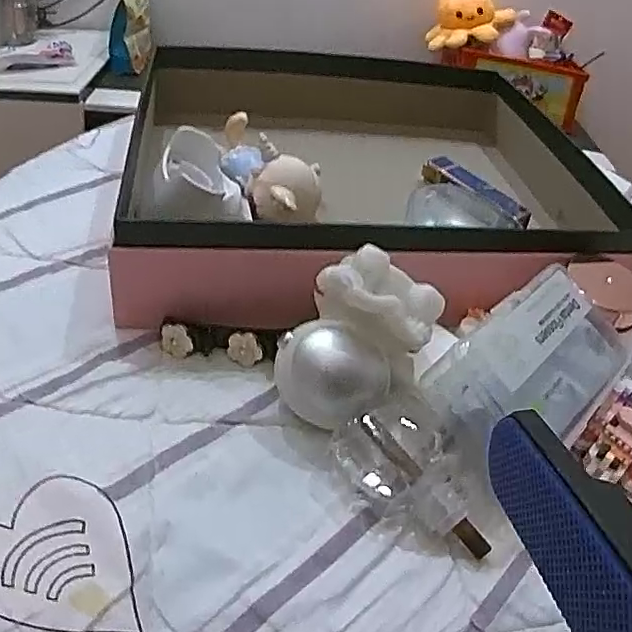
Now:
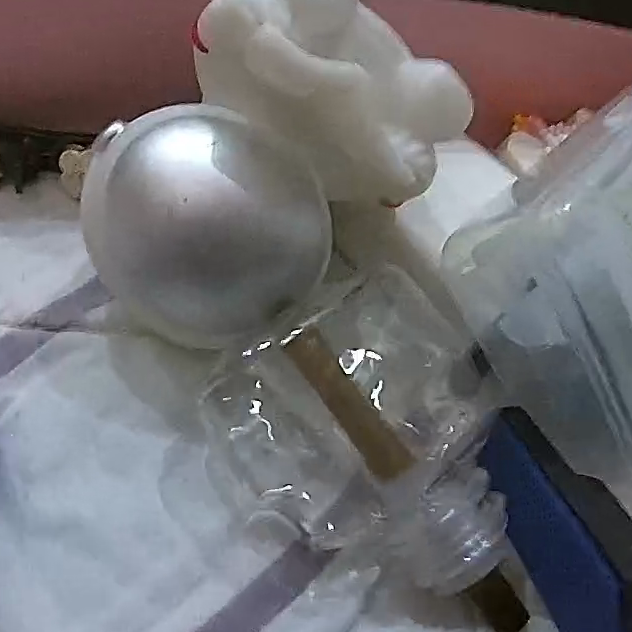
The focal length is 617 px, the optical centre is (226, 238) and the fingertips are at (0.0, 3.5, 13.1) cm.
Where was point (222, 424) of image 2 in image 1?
[340, 460]
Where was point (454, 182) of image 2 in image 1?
[436, 341]
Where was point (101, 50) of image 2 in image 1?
[249, 283]
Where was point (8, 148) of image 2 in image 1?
[200, 334]
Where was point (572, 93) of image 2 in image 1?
[499, 290]
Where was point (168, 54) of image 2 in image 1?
[284, 285]
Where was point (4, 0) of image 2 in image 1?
[192, 256]
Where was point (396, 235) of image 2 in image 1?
[406, 371]
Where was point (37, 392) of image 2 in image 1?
[229, 450]
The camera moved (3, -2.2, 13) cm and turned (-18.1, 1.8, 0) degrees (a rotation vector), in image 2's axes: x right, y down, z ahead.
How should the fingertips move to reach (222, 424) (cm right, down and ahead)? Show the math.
In image 1: (340, 460)
Lens distortion: too large to triangulate
Depth by eye ≈ 11.1 cm
Right of the camera ≈ -0.1 cm
Down from the camera ≈ 3.5 cm
Offset = (right, down, depth) - fingertips = (-0.1, 3.5, 11.1) - (0.0, 3.5, 13.1) = (-0.1, 0.0, -2.0) cm
Is that point where the fingertips would close? yes
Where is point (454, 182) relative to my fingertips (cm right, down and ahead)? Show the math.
In image 1: (436, 341)
Lens distortion: too large to triangulate
Depth by eye ≈ 13.0 cm
Right of the camera ≈ 5.1 cm
Down from the camera ≈ -1.2 cm
Offset = (right, down, depth) - fingertips = (5.1, -1.2, 13.0) - (0.0, 3.5, 13.1) = (5.1, -4.7, -0.1) cm
Is that point where the fingertips would close? no
